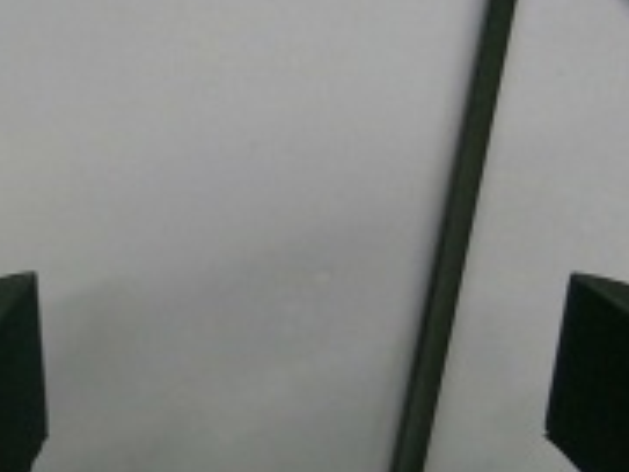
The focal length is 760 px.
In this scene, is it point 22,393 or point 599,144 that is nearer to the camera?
point 22,393

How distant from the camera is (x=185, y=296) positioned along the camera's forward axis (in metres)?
0.131

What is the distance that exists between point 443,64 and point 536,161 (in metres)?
0.028

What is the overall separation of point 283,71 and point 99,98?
0.038 m

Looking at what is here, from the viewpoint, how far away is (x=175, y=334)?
12.8cm

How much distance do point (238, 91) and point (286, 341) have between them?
0.053 meters

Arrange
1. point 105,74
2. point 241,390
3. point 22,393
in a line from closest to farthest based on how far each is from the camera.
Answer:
point 22,393 → point 241,390 → point 105,74

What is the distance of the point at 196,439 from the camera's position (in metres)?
0.121

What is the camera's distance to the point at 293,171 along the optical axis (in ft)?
0.477

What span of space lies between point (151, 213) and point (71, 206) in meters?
0.015

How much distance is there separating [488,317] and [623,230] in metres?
0.034

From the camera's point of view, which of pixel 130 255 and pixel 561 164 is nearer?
pixel 130 255

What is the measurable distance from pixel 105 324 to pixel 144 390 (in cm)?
1.4

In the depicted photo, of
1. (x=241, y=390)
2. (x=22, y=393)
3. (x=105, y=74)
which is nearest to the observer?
(x=22, y=393)

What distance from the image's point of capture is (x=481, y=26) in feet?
0.551

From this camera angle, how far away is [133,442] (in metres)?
0.119

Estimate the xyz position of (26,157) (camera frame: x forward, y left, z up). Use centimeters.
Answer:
(13.9, 5.5, 1.5)

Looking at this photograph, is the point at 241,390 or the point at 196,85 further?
the point at 196,85

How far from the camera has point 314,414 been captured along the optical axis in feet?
0.411

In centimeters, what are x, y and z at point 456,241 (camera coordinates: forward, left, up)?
(14.2, -2.6, -0.1)

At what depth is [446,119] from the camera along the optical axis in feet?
0.510

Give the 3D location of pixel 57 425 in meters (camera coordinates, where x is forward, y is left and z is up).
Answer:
(0.118, 0.042, -0.031)

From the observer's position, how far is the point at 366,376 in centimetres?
12.9
